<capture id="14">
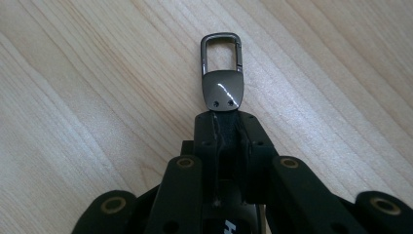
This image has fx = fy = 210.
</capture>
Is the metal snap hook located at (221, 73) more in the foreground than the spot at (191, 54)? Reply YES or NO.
YES.
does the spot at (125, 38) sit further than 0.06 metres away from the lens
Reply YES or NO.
YES.
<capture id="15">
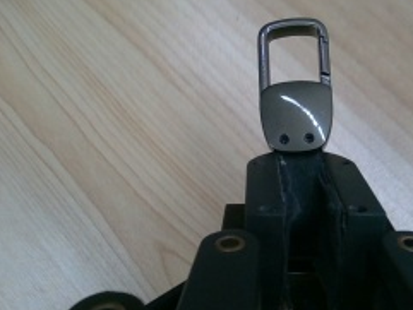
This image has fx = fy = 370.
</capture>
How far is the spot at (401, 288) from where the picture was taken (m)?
0.057
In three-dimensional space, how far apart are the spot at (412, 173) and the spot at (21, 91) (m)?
0.198
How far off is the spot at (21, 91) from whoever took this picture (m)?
0.207
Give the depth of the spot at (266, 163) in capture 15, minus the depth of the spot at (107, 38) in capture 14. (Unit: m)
-0.023
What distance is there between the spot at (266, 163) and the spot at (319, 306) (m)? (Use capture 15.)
0.037
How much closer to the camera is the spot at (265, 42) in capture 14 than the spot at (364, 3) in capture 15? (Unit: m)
0.069
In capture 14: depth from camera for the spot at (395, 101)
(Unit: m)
0.115
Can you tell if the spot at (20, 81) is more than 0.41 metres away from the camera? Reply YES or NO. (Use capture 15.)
NO.
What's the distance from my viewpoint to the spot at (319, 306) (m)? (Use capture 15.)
0.081
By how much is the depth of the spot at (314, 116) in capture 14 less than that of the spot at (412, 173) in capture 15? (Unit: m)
0.045
